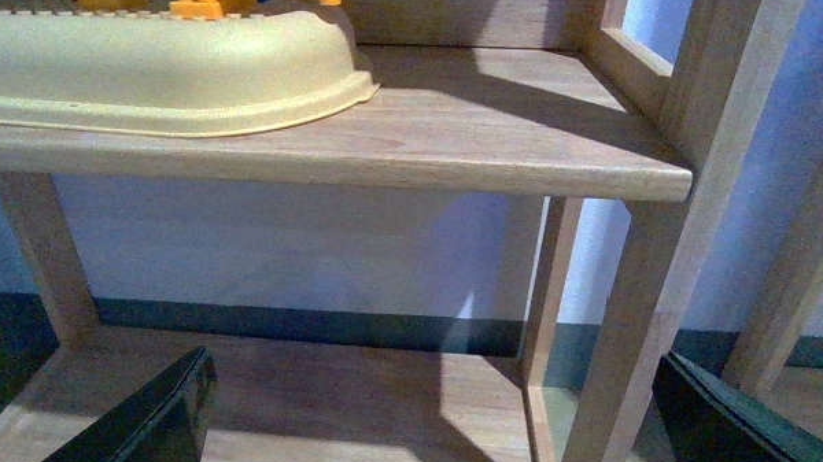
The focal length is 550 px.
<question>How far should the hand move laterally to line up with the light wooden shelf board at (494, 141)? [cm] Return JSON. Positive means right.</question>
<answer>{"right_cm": 5.1}</answer>
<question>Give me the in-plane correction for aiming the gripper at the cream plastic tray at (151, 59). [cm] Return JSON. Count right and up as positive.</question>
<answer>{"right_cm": -12.9, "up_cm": 1.7}</answer>
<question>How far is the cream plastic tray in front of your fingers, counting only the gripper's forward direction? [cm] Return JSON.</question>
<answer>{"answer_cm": 21.9}</answer>
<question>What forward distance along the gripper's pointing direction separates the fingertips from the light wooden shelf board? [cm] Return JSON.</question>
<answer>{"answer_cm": 20.7}</answer>
